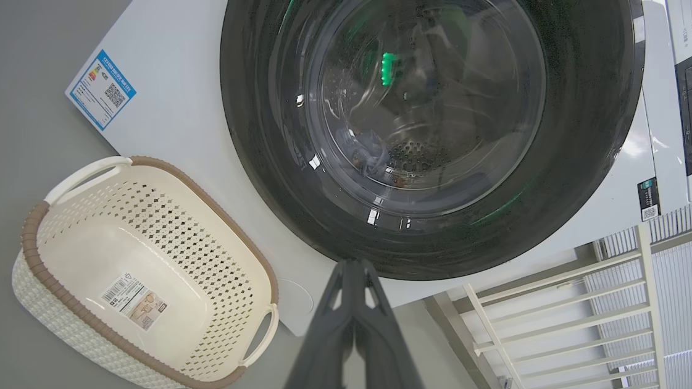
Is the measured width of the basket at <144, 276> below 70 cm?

yes

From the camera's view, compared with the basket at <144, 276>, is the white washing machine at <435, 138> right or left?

right

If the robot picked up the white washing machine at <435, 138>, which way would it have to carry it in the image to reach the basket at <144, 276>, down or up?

down

